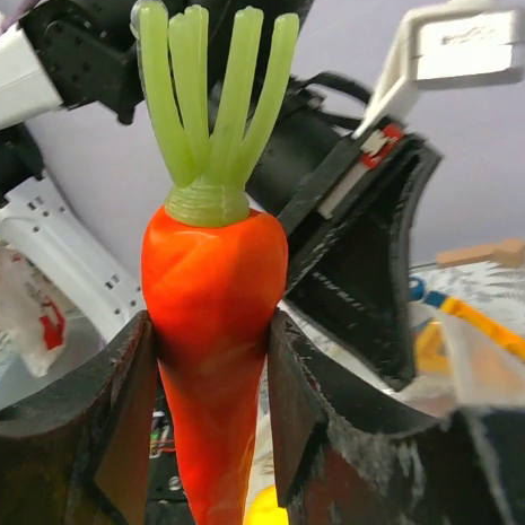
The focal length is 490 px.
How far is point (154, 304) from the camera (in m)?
0.130
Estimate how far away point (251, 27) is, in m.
0.105
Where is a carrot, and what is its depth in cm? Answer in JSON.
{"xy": [215, 243], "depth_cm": 11.9}
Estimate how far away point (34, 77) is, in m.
0.302
